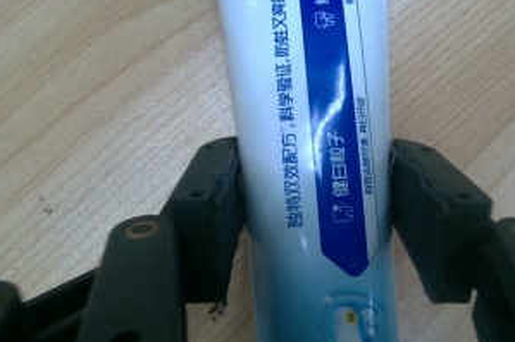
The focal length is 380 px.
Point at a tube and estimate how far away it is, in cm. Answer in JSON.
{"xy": [305, 88], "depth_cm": 7.6}
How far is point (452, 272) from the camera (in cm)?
7.3
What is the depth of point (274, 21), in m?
0.075
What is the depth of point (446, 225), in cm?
7.0
